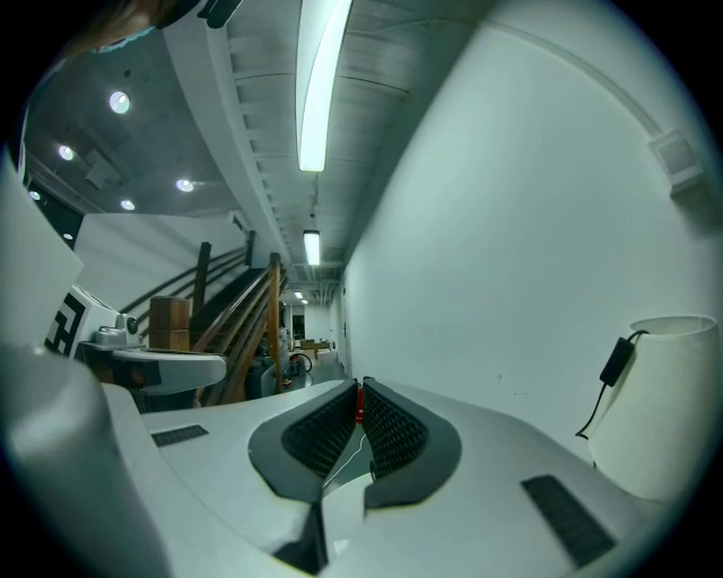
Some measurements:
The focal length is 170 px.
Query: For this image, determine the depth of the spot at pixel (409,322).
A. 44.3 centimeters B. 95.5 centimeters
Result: B.
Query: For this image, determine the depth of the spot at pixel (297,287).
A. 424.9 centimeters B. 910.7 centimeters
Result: A.
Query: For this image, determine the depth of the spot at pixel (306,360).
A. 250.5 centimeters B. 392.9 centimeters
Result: B.
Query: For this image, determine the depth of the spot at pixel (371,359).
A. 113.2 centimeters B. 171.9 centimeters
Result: B.
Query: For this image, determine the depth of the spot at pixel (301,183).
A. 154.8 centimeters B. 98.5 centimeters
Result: A.
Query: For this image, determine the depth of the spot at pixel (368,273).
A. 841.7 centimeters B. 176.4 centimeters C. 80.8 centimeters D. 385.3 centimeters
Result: B.
